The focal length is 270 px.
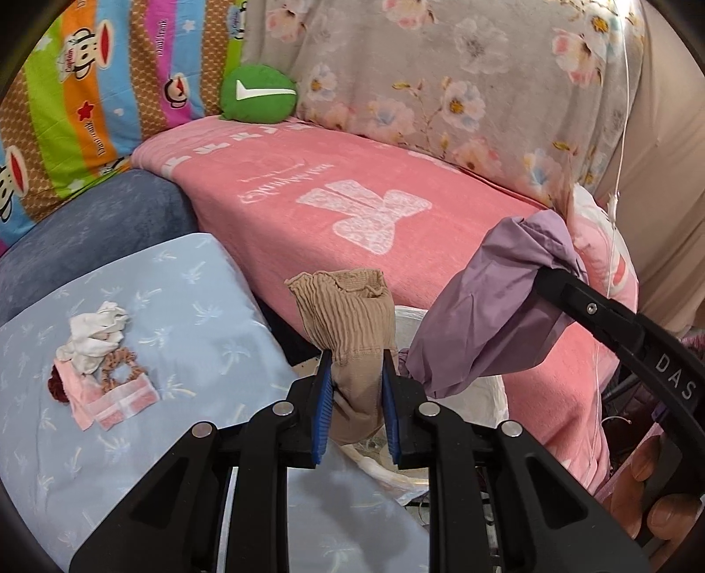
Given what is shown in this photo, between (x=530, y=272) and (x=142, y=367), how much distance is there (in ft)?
1.33

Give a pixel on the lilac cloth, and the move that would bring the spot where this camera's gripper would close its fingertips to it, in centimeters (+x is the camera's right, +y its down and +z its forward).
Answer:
(493, 317), offset (7.4, -1.9, 0.5)

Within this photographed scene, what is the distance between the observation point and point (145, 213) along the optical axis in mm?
530

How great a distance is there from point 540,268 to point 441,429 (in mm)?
104

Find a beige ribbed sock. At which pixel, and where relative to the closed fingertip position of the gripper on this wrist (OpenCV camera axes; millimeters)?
(348, 317), offset (-4, -23, -17)

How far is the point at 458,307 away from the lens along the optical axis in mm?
149

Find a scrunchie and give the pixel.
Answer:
(115,362)

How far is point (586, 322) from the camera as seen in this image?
0.09 m

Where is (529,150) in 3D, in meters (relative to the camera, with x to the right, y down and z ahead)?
(0.549, -0.444, 0.660)

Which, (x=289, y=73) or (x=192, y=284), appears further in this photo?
(x=289, y=73)

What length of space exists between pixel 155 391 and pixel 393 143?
40.53 inches

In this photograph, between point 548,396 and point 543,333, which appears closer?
point 543,333

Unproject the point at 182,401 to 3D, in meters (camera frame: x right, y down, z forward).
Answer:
(-0.203, 0.130, 0.245)

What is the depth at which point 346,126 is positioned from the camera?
0.99 m

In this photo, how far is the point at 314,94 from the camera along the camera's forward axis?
90.1 cm

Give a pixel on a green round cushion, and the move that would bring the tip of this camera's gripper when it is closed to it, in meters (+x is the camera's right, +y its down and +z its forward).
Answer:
(257,93), offset (-0.424, -0.854, 0.736)

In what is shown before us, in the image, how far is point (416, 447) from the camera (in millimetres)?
64

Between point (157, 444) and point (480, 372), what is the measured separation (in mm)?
323

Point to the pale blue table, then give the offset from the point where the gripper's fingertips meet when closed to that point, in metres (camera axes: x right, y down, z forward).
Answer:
(185,282), offset (-0.274, -0.045, 0.236)

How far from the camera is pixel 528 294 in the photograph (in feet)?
0.42

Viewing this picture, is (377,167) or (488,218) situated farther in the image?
(377,167)

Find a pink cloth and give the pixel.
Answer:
(119, 401)

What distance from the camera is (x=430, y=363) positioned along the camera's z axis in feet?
0.55
